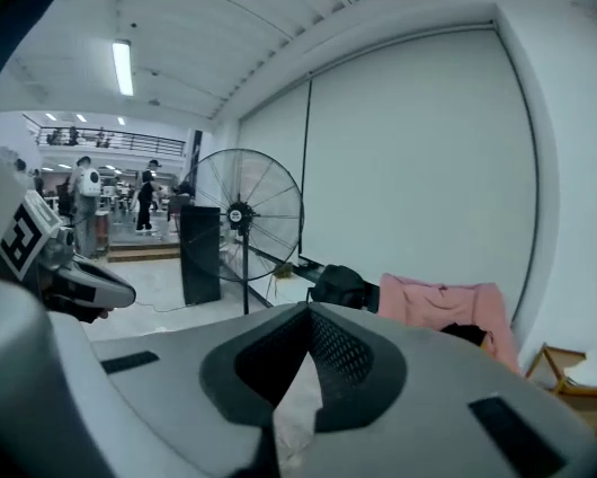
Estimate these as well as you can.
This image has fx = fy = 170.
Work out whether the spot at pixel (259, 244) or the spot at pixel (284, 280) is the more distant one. spot at pixel (284, 280)
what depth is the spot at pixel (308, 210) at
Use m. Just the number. 1.68
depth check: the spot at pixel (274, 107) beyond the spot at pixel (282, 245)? Yes.
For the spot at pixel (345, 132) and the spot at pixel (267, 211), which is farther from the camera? spot at pixel (345, 132)
